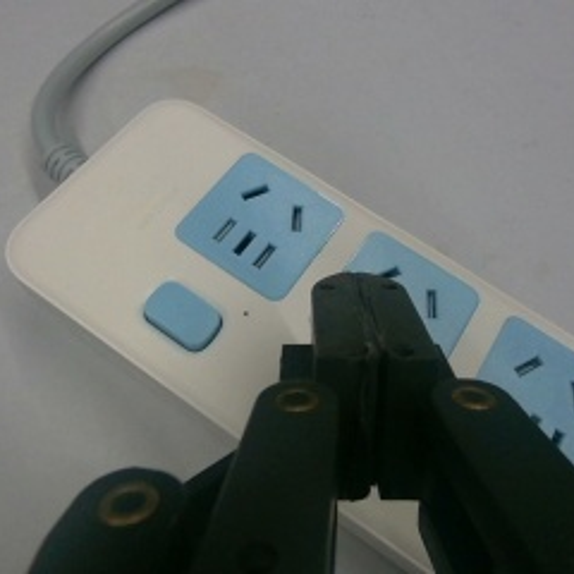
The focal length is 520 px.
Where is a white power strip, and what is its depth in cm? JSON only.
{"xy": [161, 257], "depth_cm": 13.1}
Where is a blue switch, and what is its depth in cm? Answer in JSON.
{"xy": [182, 314], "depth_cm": 12.5}
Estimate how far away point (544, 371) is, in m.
0.129
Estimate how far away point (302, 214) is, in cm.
14.0
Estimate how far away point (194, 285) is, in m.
0.129
